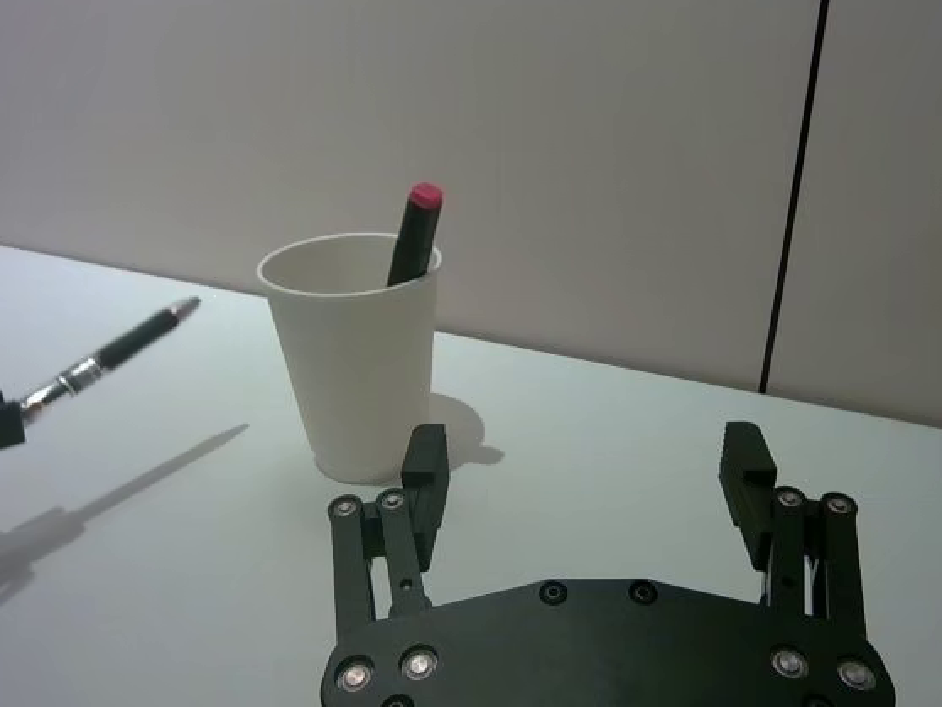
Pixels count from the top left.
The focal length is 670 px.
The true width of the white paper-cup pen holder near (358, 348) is 7 cm.
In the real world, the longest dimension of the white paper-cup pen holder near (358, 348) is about 13 cm.
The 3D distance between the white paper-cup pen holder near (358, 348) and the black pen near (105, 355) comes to 12 cm.
